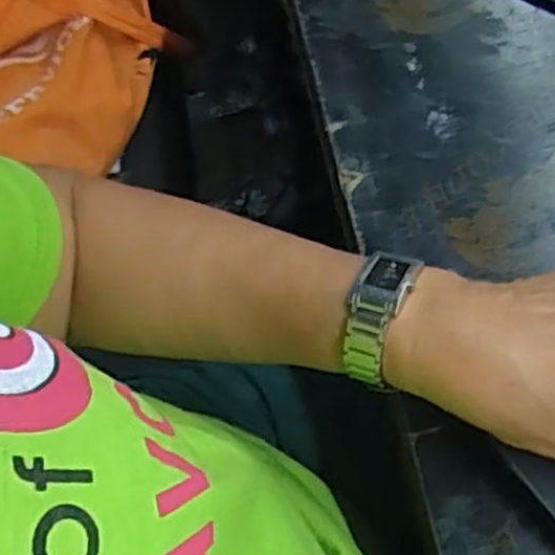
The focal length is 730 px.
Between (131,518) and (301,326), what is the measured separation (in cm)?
11.6

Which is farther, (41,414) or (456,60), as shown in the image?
(456,60)

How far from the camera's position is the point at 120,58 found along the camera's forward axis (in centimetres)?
71.1

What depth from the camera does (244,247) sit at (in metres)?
0.332

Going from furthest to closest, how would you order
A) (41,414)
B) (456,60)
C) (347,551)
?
(456,60), (347,551), (41,414)

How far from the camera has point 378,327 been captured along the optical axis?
290mm

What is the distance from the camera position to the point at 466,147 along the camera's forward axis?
0.405 meters

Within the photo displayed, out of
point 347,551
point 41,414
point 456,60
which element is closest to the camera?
point 41,414

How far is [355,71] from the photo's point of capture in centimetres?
43.7

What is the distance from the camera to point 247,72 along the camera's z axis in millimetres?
1348

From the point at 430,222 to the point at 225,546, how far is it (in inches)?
8.24

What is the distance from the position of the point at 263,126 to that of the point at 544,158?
993 mm

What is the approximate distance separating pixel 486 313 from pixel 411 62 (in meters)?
0.208

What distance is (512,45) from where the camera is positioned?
0.427m

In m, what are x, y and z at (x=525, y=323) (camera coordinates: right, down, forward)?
(0.097, 0.018, 0.277)

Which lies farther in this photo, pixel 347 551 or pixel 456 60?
pixel 456 60

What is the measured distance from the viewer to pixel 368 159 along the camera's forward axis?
1.343 ft

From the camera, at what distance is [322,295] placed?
30.9 cm

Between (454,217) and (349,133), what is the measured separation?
0.081 metres

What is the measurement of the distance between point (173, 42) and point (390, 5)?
1.070 ft

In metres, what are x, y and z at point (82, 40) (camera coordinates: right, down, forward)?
(-0.172, -0.217, 0.683)

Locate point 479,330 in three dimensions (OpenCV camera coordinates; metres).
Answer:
(0.079, 0.020, 0.278)
